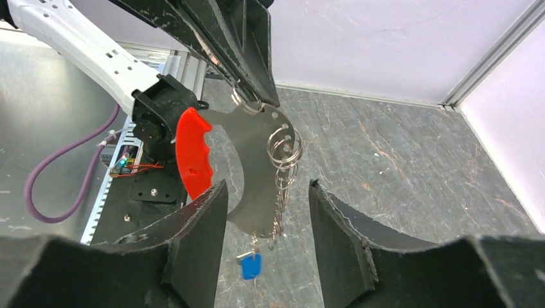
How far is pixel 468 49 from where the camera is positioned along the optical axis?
70.0 centimetres

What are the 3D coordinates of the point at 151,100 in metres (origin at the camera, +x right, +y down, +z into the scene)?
(-0.157, -0.072, 0.364)

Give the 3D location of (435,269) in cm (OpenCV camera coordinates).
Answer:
(2.4, 1.7, 4.1)

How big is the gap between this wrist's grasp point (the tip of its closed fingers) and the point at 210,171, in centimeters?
6.4

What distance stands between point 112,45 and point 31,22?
97 mm

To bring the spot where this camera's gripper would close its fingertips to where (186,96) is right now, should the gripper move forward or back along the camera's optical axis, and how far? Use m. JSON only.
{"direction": "forward", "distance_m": 0.246}

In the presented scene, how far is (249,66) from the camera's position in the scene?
6.32 inches

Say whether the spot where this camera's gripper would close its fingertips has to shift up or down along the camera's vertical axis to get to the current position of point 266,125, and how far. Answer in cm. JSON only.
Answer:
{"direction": "up", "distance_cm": 3.5}

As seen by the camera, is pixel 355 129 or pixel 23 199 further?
pixel 355 129

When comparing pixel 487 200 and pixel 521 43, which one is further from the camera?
pixel 521 43

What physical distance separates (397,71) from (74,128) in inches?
29.86

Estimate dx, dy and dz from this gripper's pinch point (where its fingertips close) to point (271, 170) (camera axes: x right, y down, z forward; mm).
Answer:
(2, -7, 31)

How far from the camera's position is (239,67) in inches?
6.26

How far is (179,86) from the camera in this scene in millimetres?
397

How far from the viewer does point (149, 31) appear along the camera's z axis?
633 millimetres

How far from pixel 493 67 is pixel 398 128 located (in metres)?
0.320

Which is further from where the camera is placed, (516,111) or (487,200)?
(516,111)

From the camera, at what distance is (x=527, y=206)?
600mm

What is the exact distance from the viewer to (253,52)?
0.588 feet

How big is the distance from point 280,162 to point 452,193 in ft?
1.819

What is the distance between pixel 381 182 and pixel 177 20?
50.2 cm

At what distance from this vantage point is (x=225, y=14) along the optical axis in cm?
16.6

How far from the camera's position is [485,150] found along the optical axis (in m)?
0.691

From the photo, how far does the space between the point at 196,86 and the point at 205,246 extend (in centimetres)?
56.7

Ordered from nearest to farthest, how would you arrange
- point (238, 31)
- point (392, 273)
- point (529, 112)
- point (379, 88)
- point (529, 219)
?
1. point (392, 273)
2. point (238, 31)
3. point (529, 219)
4. point (529, 112)
5. point (379, 88)

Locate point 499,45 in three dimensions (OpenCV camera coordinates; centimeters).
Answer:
(56.5, -27.1, 68.3)

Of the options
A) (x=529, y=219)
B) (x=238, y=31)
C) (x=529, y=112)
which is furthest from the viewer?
(x=529, y=112)
